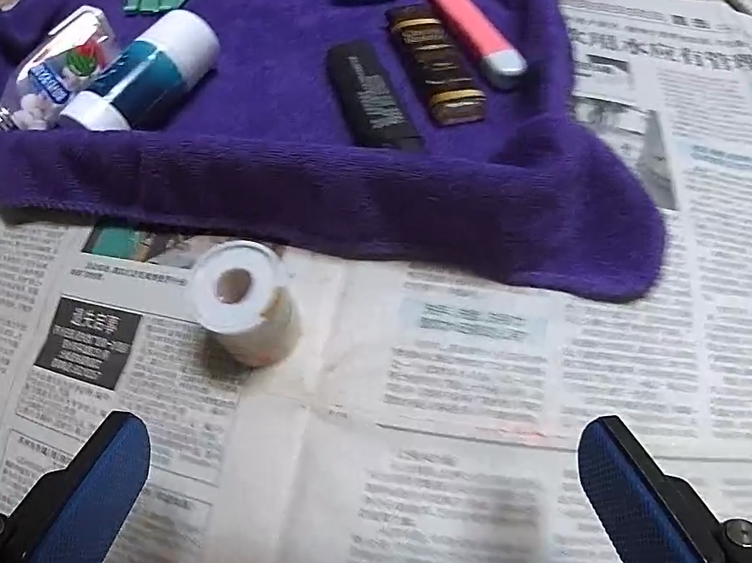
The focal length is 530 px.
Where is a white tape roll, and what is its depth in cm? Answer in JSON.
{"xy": [246, 313], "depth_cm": 14.2}
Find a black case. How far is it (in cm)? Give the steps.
Location: (371, 105)
Endpoints: (343, 115), (393, 89)
Size in the image = √((393 - 343)² + (115 - 89)²) = 56 px
Actual size ≈ 2.3 cm
Distance = focal length · actual size / size in the image = 530 · 2.3 / 56 = 21.8 cm
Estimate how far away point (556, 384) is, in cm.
15.4
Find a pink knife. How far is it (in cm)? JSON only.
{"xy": [478, 33], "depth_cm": 21.7}
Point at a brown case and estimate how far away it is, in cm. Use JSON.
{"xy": [436, 64], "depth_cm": 21.0}
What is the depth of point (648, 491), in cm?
7.9
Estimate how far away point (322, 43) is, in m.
0.239
